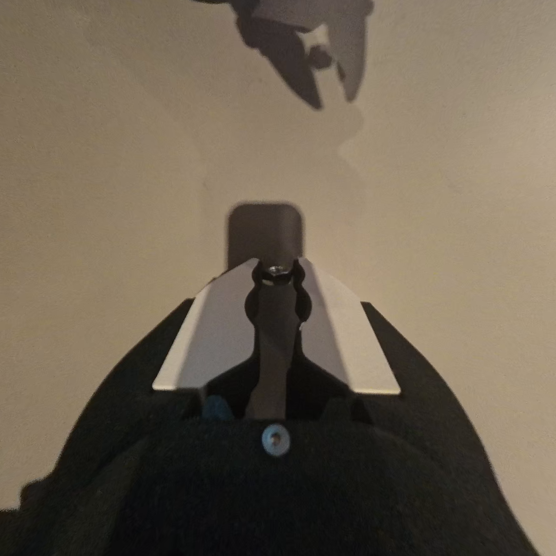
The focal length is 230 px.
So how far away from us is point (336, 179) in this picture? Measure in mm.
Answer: 150 mm
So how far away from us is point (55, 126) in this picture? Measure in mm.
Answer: 156 mm
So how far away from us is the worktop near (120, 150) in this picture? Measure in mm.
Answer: 154 mm
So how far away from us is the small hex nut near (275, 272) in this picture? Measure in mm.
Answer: 132 mm
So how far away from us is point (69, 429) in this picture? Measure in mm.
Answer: 139 mm
